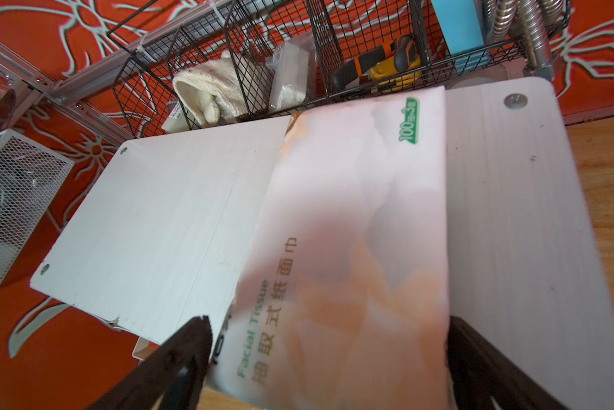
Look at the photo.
To center the white tissue box located at (358, 218) on the tool axis, the gripper moves 11 millimetres to the right and 37 millimetres up.
In the gripper's forward direction, the gap from the tips to the white tissue box located at (358, 218) measures 20 millimetres.
